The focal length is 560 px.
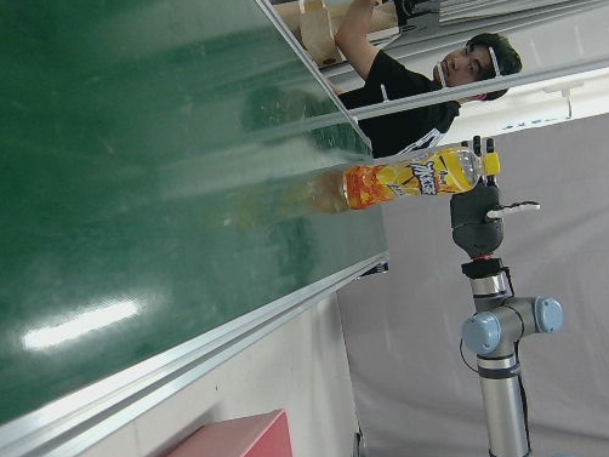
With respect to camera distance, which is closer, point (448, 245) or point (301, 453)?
point (301, 453)

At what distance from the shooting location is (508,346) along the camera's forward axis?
1111mm

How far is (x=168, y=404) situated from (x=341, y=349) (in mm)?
1024

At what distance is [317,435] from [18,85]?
1.142 m

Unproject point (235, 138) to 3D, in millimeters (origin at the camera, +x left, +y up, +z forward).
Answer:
(47, 61, 380)

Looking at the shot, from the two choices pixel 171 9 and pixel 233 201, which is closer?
pixel 171 9

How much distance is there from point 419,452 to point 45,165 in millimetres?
1640

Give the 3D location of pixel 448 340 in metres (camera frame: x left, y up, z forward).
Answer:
(-0.408, -0.317, 1.600)

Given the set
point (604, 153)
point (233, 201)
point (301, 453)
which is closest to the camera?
point (233, 201)

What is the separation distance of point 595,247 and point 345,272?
1.032 metres

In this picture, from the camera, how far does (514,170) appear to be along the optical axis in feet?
5.057

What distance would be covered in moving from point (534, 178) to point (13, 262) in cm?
154.7

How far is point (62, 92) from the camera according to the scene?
7.71 inches

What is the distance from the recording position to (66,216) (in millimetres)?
186

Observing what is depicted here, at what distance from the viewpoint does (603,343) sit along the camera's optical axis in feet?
4.902

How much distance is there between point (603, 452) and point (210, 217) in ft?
5.179

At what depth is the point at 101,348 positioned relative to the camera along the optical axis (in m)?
0.195

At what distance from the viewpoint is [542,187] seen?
59.97 inches

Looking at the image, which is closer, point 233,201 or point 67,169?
point 67,169

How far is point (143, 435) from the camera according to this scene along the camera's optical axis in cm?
56.9

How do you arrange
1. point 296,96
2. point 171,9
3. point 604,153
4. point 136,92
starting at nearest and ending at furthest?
1. point 136,92
2. point 171,9
3. point 296,96
4. point 604,153

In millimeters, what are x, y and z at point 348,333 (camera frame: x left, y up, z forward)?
(-132, -314, 1671)

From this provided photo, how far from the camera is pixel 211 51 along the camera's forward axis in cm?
35.9
